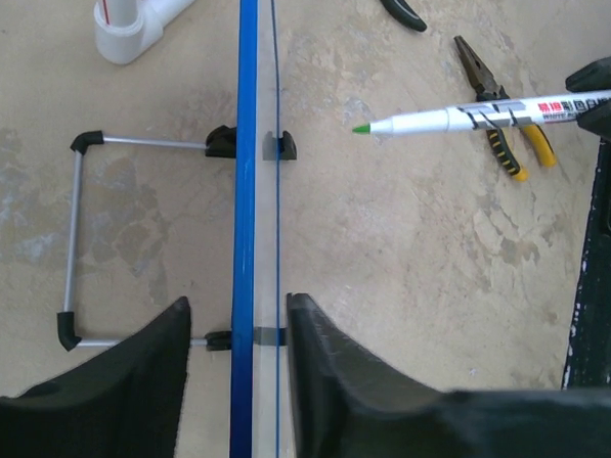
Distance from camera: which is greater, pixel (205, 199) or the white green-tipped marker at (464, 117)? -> pixel (205, 199)
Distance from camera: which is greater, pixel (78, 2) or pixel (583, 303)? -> pixel (583, 303)
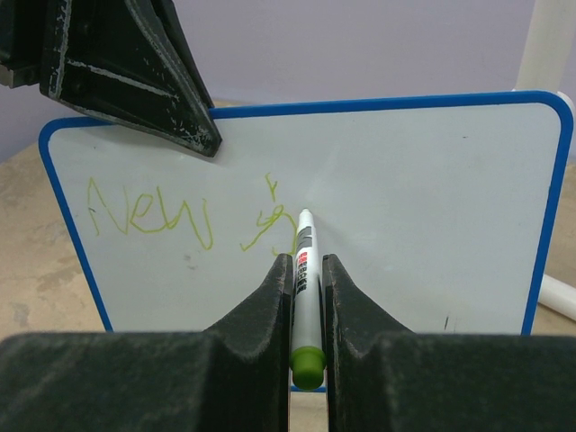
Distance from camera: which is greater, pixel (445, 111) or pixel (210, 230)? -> pixel (210, 230)
